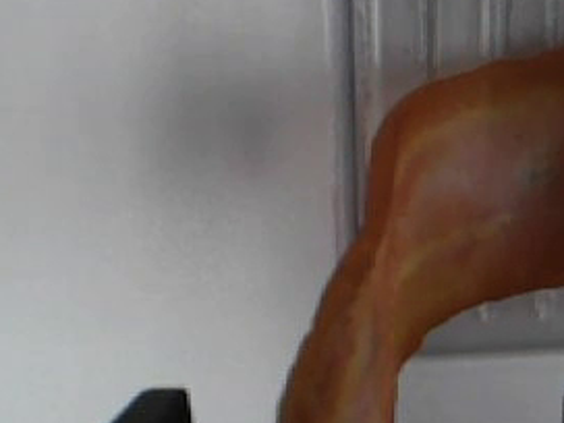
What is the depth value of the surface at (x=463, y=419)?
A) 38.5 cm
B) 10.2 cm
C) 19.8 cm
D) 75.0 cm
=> C)
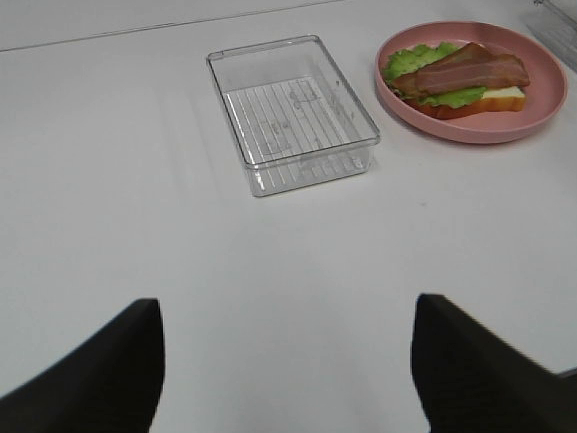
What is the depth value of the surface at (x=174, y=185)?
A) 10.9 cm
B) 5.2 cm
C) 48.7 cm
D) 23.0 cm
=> C)
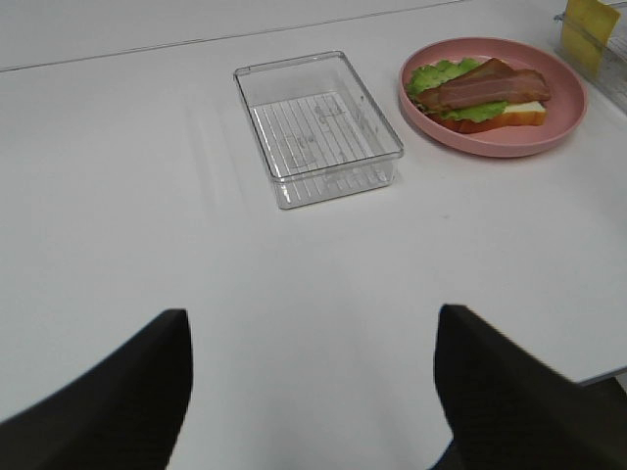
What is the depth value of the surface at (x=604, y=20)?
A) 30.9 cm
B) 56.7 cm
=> B)
